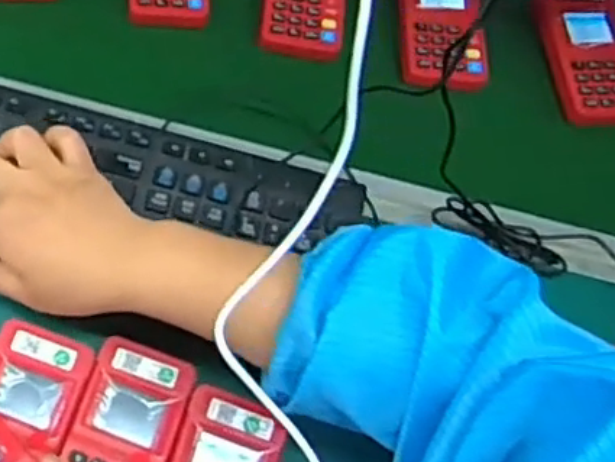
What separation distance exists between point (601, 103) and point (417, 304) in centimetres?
32.2

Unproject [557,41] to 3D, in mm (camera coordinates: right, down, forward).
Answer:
(180, -144, 683)

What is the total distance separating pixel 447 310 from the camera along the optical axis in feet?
1.341

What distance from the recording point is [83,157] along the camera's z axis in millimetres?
470

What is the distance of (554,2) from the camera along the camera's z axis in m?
0.687

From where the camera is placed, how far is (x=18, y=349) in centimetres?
47.2

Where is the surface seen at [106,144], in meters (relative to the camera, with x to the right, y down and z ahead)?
(-0.137, -0.059, 0.542)

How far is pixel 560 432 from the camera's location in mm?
370

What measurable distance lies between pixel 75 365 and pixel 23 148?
134 mm

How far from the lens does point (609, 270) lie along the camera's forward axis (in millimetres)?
587

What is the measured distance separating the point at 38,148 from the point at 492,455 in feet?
0.937

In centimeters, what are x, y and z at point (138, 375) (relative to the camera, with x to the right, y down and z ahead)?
(-10.3, 8.7, 48.5)

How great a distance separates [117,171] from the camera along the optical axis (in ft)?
1.768

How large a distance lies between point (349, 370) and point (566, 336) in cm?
9.6

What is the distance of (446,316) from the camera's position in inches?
16.03

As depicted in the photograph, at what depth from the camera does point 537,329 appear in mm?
407
